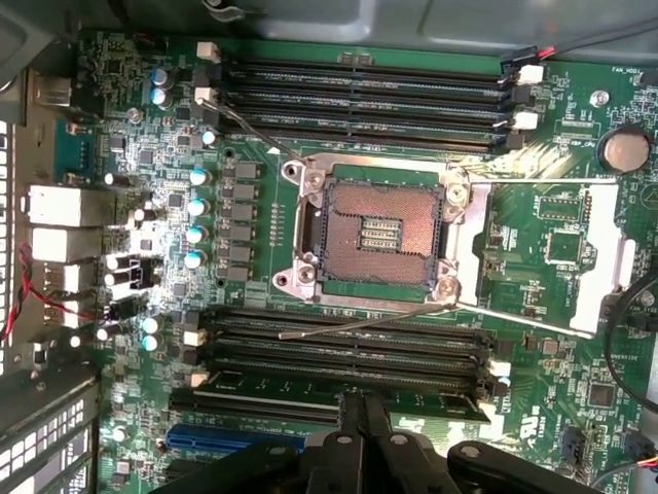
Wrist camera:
### Turn this picture upside down. Is the open CPU socket at pixel (370, 232) then on the right or left of the ram at pixel (257, 391)?
left

### If the robot pushed the open CPU socket at pixel (370, 232) sideways toward the ram at pixel (257, 391), would it push to the right or left, as seen by the camera?
left

